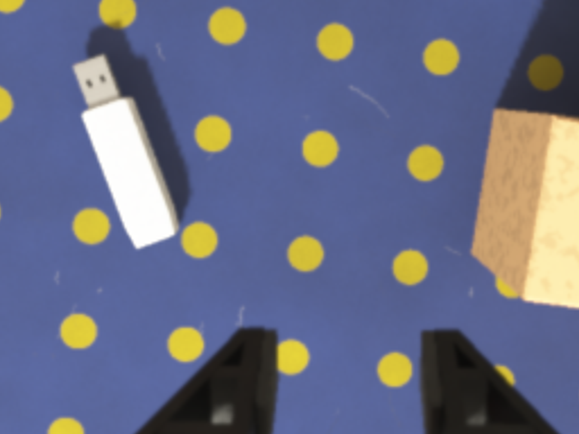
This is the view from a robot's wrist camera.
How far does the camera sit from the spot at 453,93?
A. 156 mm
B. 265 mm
B
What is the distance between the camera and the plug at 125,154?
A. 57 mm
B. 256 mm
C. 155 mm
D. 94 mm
B
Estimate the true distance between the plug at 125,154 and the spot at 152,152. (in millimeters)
11 mm.
